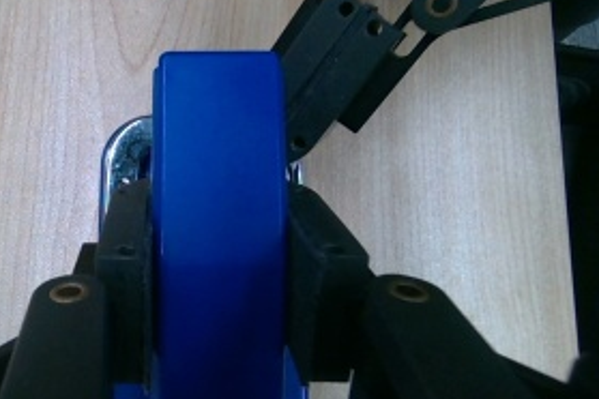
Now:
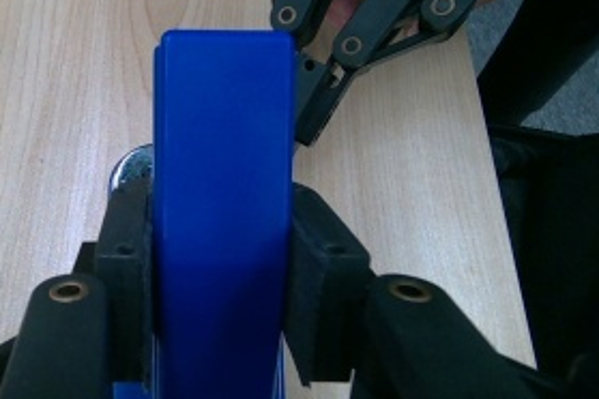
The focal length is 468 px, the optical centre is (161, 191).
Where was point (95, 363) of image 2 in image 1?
on the gripper
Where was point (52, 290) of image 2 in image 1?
on the gripper
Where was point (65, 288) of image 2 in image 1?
on the gripper
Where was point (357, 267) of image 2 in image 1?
on the gripper
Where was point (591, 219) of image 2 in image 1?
out of view
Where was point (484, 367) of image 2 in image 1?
on the gripper
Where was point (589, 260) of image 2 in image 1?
out of view
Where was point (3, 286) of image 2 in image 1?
out of view
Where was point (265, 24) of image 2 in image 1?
out of view
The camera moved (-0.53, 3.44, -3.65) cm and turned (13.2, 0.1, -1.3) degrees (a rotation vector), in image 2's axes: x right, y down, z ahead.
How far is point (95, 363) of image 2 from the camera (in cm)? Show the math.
Match in image 1: it moves with the camera, so can't triangulate
Depth by eye ~ 5.2 cm
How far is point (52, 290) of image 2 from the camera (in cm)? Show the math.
Match in image 1: it moves with the camera, so can't triangulate
Depth by eye ~ 6.4 cm
